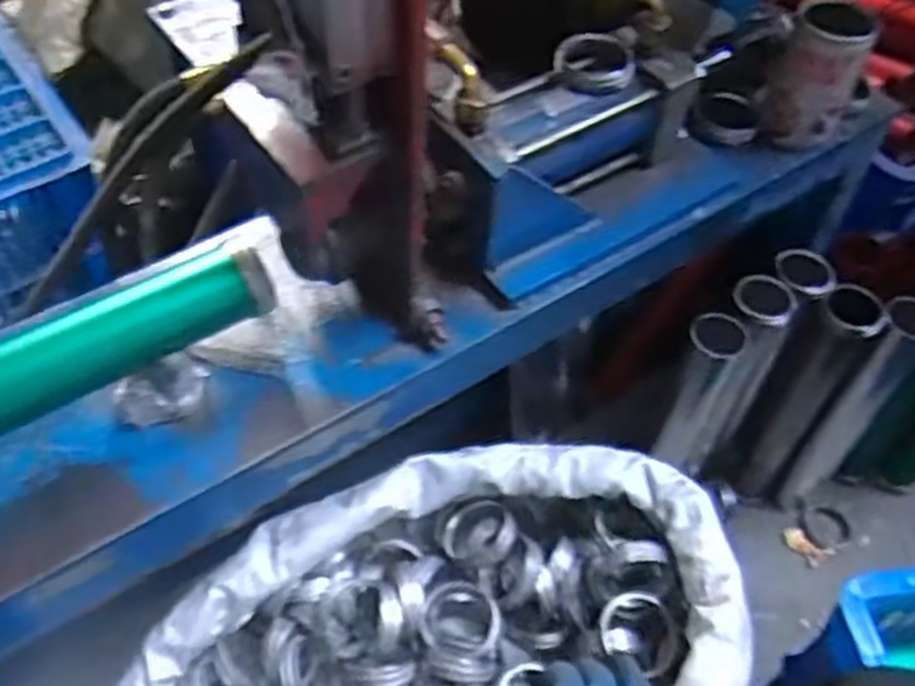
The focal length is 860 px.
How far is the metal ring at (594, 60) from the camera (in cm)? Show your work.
Opposite edges: (551, 64), (637, 65)
Actual size ≈ 6.6 cm
Apparent size = sqrt((637 - 551)^2 + (65 - 64)^2) = 86 px
Distance from the camera = focal length * actual size / apparent size = 860 * 6.6 / 86 = 66.0 cm
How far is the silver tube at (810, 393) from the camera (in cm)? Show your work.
Opposite edges: (864, 288), (746, 500)
Actual size ≈ 26.2 cm
Apparent size = sqrt((864 - 746)^2 + (500 - 288)^2) = 243 px
Distance from the camera = focal length * actual size / apparent size = 860 * 26.2 / 243 = 92.7 cm
